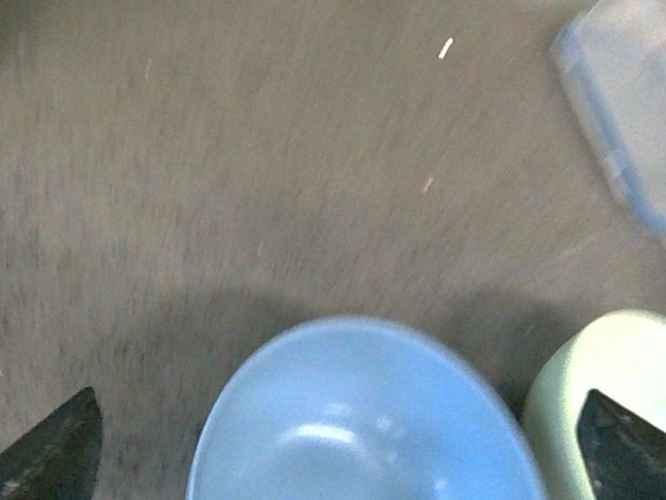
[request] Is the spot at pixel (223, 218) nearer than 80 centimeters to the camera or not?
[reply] yes
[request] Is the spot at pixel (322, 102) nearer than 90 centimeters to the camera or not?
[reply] yes
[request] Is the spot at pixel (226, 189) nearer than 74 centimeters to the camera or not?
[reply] yes
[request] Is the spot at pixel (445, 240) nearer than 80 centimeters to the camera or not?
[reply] yes
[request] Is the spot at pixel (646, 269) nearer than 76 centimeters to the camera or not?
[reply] yes
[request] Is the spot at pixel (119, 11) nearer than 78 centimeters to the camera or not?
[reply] yes
